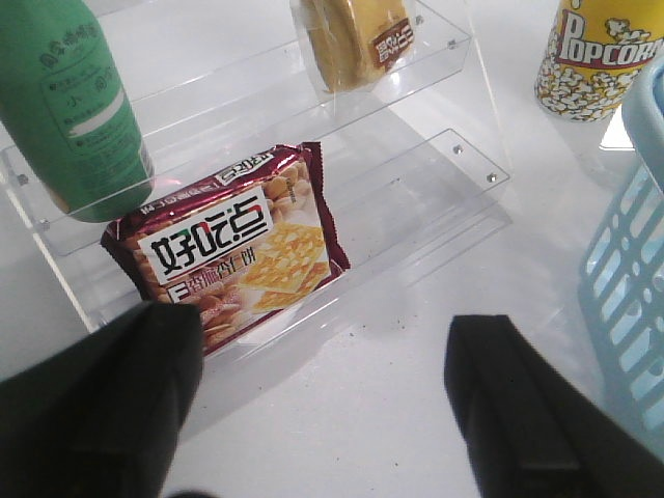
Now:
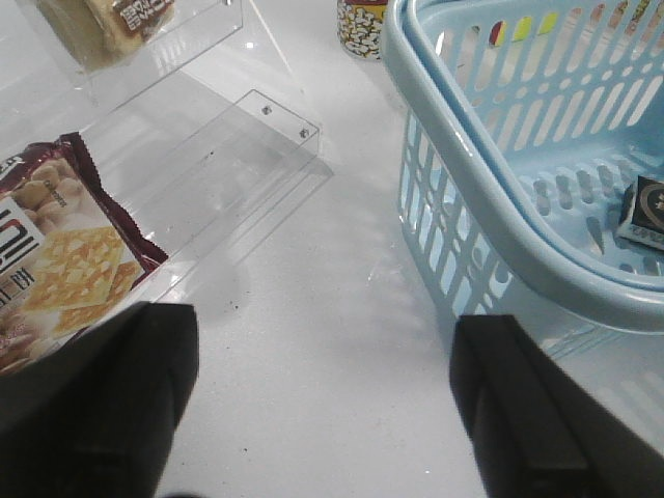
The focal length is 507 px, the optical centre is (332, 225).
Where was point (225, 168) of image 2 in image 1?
[408, 196]
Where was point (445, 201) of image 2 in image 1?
[658, 276]
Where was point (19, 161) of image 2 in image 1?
[271, 157]
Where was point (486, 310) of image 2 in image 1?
out of view
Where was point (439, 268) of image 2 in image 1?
[624, 342]
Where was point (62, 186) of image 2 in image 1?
[297, 185]
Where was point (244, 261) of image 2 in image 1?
[414, 286]
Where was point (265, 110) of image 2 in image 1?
[456, 149]
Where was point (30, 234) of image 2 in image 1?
[264, 220]
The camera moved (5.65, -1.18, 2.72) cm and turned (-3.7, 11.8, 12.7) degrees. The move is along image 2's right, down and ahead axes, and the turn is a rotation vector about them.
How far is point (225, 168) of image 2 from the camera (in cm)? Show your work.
Match in image 1: (408, 196)
Lens distortion: small
Without the rotation = (408, 196) rotated by (3.7, -11.8, -12.7) degrees = (292, 159)
Disparity in x = 292 - 225 = 67 px
Pixels from centre = 292 - 332 = -40 px
Depth = (focal length * move right - pixels from centre * move ahead) / disparity = (507 * 5.65 - (-40) * 2.72) / 67 = (2864.55 - (-108.8)) / 67 = 2973.35 / 67 = 44.4 cm
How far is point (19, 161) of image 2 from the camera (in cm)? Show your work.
Match in image 1: (271, 157)
Lens distortion: small
Without the rotation = (271, 157) rotated by (3.7, -11.8, -12.7) degrees = (142, 147)
Disparity in x = 142 - 19 = 123 px
Pixels from centre = 142 - 332 = -190 px
Depth = (focal length * move right - pixels from centre * move ahead) / disparity = (507 * 5.65 - (-190) * 2.72) / 123 = (2864.55 - (-516.8)) / 123 = 3381.35 / 123 = 27.5 cm
